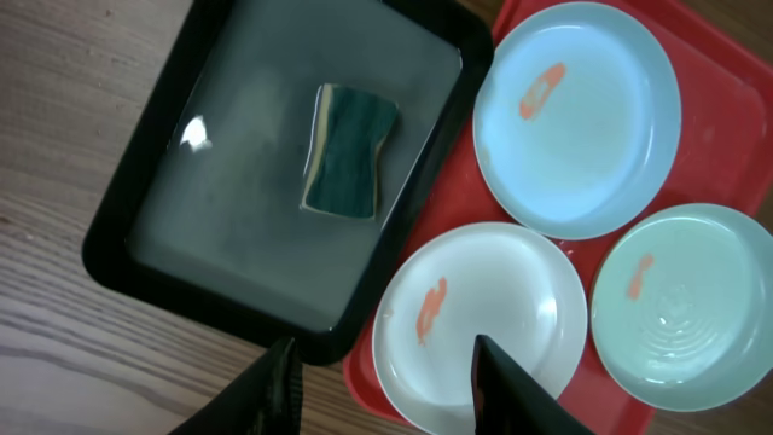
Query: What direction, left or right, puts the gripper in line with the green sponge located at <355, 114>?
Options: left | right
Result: left
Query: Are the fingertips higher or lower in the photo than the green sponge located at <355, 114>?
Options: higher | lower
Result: lower
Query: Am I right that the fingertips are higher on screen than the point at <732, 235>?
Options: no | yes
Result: no
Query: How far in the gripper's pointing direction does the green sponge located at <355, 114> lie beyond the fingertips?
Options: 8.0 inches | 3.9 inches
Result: 8.0 inches
